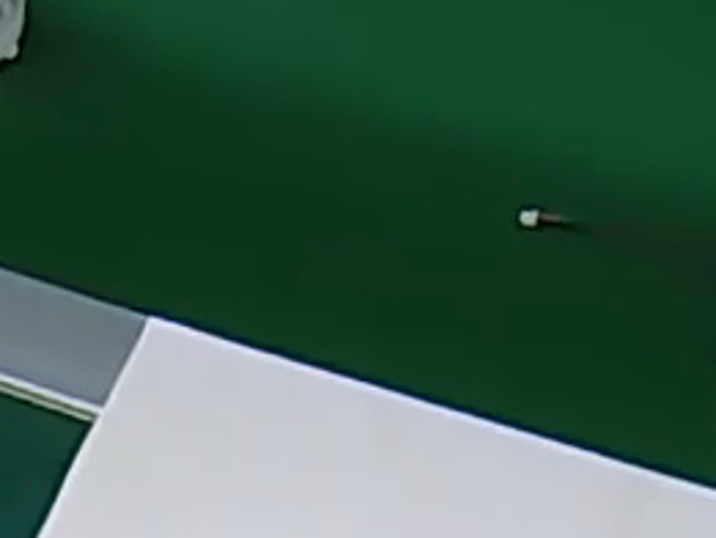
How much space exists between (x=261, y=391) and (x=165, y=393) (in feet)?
0.093

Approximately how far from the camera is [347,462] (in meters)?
0.493

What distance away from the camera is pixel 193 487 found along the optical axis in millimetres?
483

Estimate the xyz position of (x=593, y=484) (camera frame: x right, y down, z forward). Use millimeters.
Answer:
(69, 63, 494)

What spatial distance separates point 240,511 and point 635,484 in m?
0.115

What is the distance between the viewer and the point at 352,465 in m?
0.493

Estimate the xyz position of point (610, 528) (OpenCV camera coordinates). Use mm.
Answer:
(73, 75, 493)

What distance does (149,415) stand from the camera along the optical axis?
48.8cm

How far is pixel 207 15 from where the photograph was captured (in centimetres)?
115.1

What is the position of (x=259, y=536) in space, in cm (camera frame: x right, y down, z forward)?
(-2.9, 7.7, 48.5)

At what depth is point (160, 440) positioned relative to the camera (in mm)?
484

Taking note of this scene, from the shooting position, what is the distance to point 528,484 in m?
0.496

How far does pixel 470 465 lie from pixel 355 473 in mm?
34

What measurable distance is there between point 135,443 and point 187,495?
0.021 m

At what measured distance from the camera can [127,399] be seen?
0.493 m

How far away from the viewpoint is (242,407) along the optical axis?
491 millimetres
